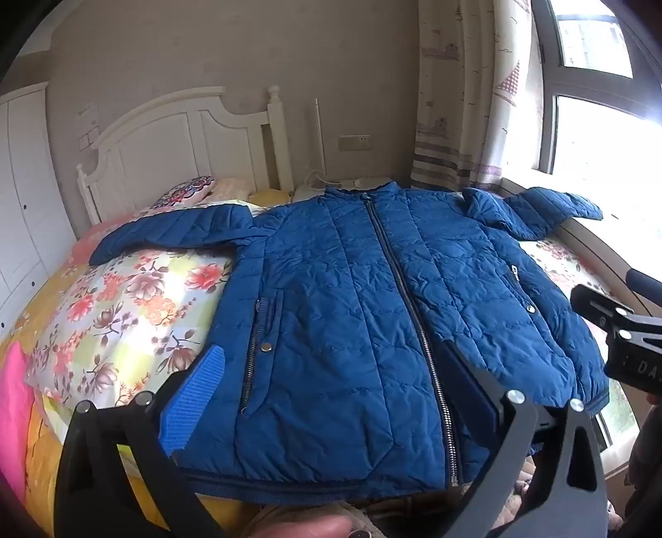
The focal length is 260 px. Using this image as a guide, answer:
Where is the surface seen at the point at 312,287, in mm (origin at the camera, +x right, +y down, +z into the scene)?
(-23, 18, 339)

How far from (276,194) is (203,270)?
84.9 cm

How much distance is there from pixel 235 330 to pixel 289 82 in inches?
48.56

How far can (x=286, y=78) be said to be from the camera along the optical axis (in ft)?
3.226

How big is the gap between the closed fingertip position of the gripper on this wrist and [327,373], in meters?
0.116

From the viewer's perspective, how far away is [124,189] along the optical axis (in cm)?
116.3

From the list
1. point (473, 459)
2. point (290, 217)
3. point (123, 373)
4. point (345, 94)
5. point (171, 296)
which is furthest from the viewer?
point (345, 94)

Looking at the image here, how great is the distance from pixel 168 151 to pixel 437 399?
5.081 feet

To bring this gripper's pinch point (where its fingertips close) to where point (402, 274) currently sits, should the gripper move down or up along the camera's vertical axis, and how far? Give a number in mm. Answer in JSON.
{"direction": "up", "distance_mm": 33}

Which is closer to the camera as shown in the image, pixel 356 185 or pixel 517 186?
pixel 517 186

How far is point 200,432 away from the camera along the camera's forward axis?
184 millimetres

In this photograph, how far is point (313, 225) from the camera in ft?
1.688

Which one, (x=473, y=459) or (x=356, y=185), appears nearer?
(x=473, y=459)

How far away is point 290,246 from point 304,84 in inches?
40.97

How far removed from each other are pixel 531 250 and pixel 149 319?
707 millimetres

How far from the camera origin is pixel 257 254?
431 millimetres

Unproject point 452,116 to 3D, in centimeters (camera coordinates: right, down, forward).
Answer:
(50.4, -64.3, 82.2)

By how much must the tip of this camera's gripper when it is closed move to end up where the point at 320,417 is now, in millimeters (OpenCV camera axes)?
(-7, 88, 63)

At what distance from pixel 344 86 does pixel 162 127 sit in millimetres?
993

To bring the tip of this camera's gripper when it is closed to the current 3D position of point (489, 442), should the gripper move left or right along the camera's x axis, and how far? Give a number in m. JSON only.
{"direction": "right", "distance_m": 0.050}

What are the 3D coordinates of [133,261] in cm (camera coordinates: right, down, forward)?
(-39.1, -2.4, 40.0)

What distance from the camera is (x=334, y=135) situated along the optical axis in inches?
46.22

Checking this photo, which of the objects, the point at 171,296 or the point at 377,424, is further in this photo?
the point at 171,296

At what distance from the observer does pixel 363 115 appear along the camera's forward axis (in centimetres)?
112.1

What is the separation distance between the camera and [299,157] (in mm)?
1224

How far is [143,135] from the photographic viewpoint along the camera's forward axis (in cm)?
100.4

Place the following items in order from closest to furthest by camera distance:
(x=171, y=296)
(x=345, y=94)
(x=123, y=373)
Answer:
(x=123, y=373)
(x=171, y=296)
(x=345, y=94)
